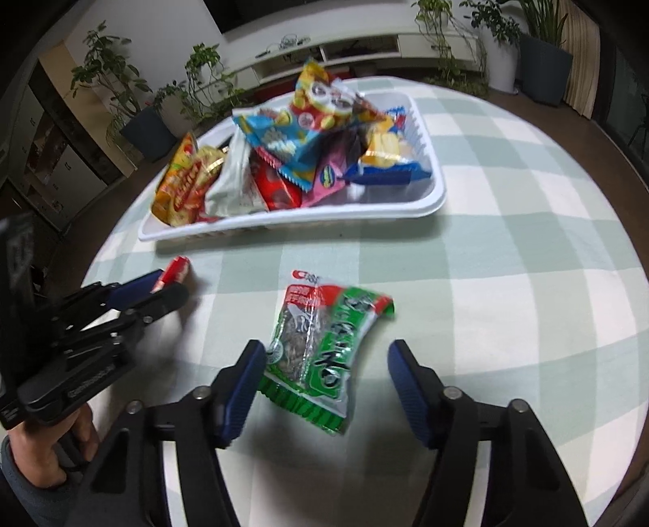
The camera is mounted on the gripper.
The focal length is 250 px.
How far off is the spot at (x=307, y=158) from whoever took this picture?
0.154m.

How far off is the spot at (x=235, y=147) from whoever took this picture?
0.158m.

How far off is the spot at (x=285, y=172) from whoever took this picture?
0.161m.

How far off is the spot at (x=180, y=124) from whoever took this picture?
1.492m.

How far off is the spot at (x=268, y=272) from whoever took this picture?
0.168m.

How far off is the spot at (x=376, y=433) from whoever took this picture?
0.106m.

